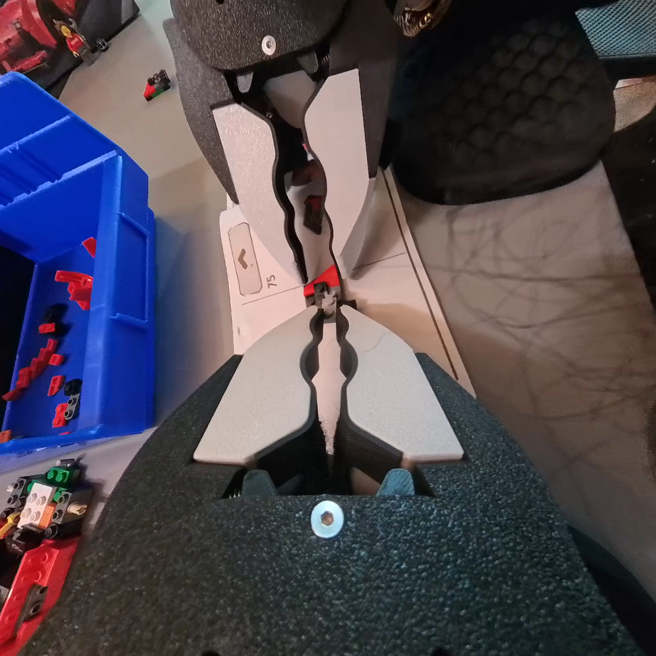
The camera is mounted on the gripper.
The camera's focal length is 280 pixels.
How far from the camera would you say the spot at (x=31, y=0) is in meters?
0.338
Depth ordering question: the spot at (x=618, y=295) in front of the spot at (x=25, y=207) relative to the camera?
yes
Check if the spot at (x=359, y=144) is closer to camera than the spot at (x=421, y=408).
no
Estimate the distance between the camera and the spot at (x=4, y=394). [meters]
0.209
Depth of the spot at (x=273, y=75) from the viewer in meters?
0.126
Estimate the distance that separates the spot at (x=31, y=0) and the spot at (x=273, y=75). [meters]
0.491
